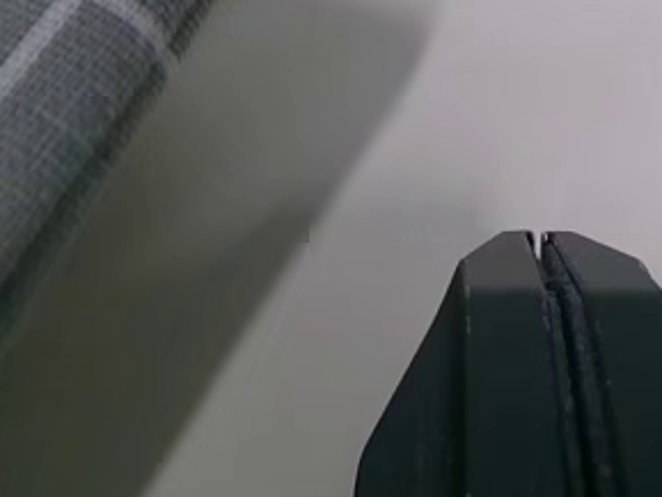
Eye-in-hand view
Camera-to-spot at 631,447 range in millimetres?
61 mm
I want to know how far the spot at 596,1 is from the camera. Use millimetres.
151 mm
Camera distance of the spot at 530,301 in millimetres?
74 mm
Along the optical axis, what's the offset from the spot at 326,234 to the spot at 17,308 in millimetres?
-41 mm
